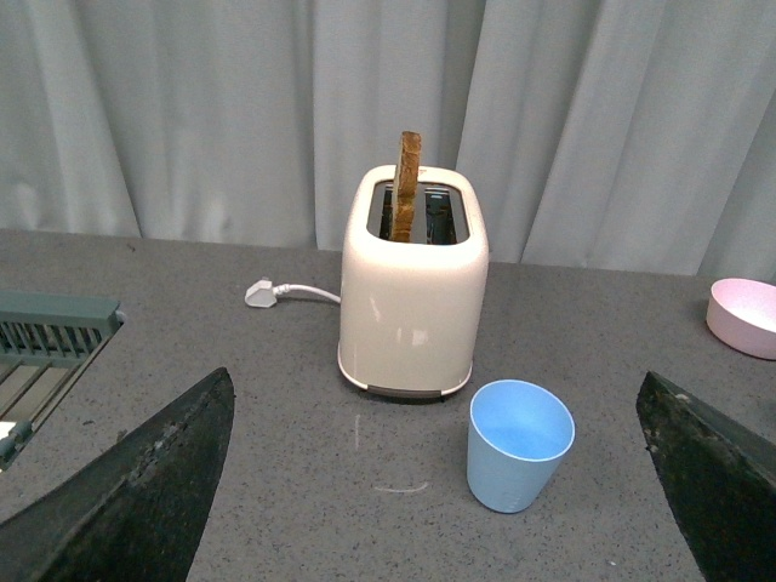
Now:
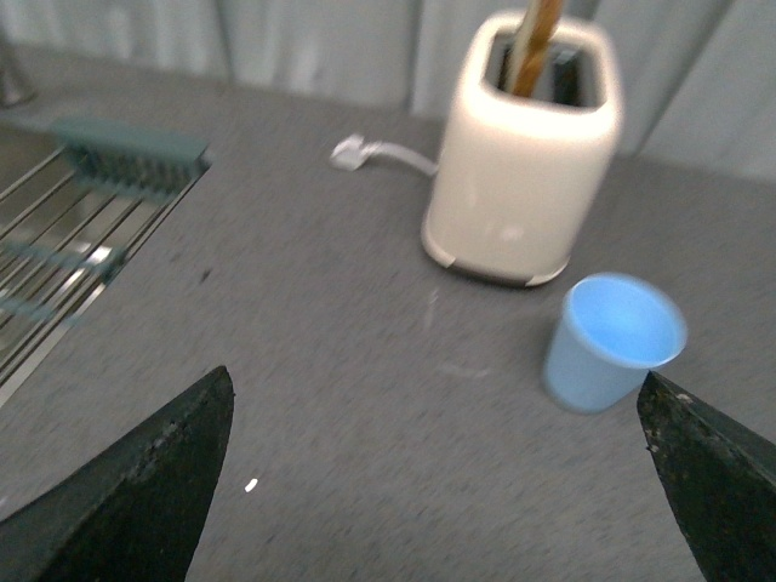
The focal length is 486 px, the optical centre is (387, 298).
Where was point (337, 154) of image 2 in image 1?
[251, 295]
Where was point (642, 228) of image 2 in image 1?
[534, 327]
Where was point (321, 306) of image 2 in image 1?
[245, 449]
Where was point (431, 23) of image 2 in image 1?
[323, 175]
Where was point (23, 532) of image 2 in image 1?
on the gripper
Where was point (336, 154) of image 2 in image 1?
[250, 295]
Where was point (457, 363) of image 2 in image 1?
[384, 485]
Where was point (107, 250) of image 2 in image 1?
[10, 424]
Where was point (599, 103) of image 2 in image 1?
[467, 235]
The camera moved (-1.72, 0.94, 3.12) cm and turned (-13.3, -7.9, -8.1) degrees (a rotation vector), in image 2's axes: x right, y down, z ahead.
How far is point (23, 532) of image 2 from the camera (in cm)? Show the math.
In image 1: it moves with the camera, so can't triangulate
Estimated depth ≈ 5.9 cm
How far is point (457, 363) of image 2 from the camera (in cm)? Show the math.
In image 1: (384, 485)
Lens distortion: small
Corrected for the turn = (384, 485) rotated by (13.3, 7.9, 8.1) degrees = (432, 367)
Parallax in x = 432 − 457 = -25 px
Pixels from centre = 432 − 387 = 45 px
Depth = (focal length × move right − pixels from centre × move ahead) ÷ parallax = (486 × (-1.72) − 45 × 3.12) ÷ (-25) = (-835.92 − 140.4) ÷ (-25) = -976.32 ÷ (-25) = 39.1 cm
